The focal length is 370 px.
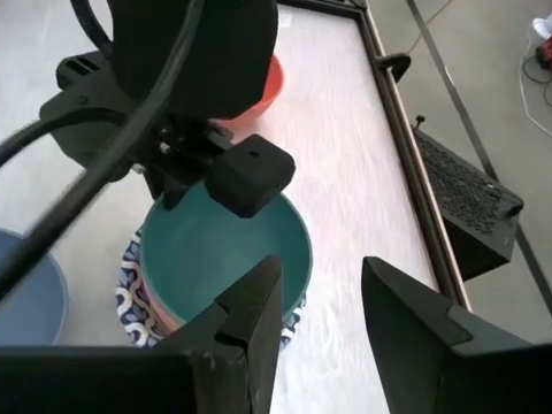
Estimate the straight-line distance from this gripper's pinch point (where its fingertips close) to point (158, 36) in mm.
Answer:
115

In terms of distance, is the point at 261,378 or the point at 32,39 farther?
the point at 32,39

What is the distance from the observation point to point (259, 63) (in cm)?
16.8

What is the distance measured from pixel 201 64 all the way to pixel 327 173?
1.298ft

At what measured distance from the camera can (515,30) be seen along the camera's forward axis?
10.339ft

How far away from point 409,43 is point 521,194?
4.049 ft

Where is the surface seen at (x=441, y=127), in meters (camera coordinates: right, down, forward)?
(0.951, -0.459, 2.129)

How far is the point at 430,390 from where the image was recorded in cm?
6.8

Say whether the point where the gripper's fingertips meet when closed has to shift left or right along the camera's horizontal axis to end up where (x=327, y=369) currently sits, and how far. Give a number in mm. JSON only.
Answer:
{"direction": "right", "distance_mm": 42}

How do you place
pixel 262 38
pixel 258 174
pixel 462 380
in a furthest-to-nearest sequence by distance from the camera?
pixel 258 174, pixel 262 38, pixel 462 380

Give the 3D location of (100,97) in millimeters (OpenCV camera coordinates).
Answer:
(-93, -58, 201)

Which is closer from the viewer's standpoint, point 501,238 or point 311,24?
point 311,24

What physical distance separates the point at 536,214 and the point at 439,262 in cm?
194.4

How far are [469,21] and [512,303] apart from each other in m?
2.38

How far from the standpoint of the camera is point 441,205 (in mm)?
970

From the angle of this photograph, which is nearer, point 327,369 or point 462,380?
point 462,380

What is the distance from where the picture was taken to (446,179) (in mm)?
1022

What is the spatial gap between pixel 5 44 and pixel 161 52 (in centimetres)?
48.5

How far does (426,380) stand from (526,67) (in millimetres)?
3548

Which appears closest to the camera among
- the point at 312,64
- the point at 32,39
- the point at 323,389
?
the point at 323,389

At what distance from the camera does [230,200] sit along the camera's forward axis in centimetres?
22.7

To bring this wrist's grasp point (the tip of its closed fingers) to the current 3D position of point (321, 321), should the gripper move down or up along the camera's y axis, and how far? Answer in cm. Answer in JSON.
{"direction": "down", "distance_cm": 11.1}

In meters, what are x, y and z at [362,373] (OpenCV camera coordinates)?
(0.096, 0.183, 0.405)

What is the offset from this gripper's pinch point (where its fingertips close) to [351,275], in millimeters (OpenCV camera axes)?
(82, 66, 358)

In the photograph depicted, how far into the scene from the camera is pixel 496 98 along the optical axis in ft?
8.15

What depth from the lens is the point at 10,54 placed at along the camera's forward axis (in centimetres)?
49.4

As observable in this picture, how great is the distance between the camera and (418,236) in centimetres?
53.3
